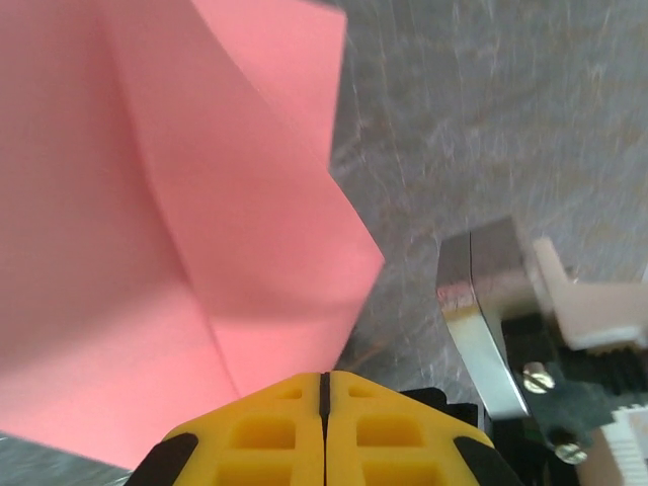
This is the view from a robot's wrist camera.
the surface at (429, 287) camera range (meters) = 0.195
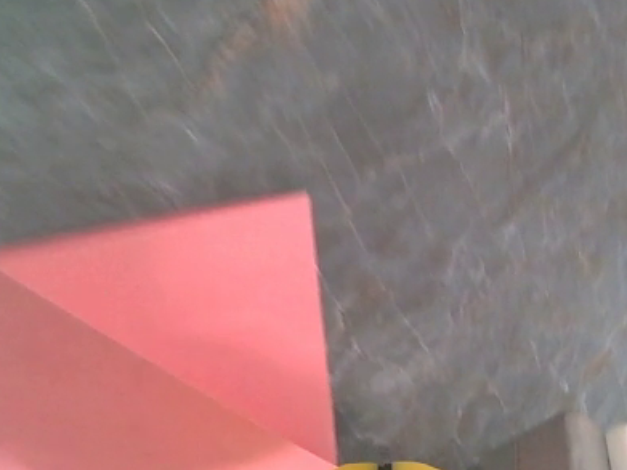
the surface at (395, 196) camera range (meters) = 0.164
